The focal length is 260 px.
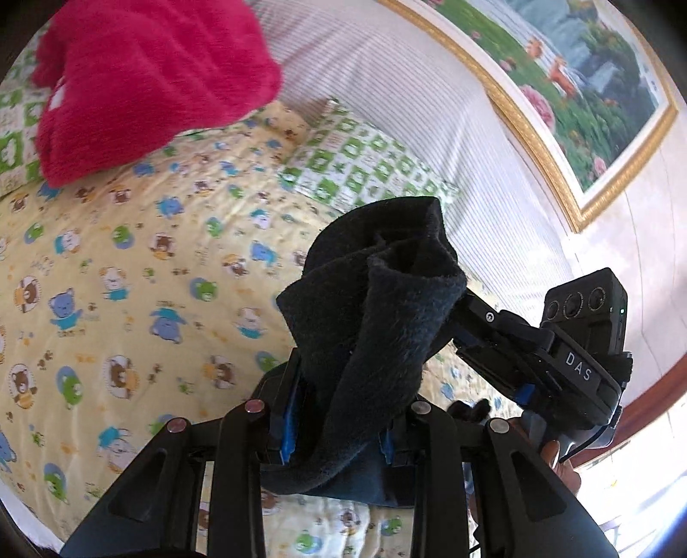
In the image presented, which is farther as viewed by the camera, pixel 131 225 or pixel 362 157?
pixel 362 157

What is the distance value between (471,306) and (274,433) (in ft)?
0.334

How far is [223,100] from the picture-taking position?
0.289m

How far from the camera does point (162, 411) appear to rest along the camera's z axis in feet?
0.471

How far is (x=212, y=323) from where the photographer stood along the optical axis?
0.704 ft

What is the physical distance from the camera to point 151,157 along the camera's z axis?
256 mm

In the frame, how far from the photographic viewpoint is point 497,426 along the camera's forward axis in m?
0.062

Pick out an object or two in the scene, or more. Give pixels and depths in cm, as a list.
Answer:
- bed (129, 258): 18.3 cm

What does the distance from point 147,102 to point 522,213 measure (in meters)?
0.794

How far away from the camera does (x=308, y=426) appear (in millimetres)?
92

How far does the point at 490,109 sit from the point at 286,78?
1.534 feet

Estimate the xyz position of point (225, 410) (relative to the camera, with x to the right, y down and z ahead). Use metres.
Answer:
(-0.088, 0.095, 0.178)

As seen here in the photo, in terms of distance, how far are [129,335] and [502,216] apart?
75.1 cm

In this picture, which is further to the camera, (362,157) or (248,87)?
(362,157)

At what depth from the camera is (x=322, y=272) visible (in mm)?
85

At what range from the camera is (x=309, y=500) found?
0.166 m

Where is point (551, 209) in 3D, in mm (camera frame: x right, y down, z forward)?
(755, -280, 678)
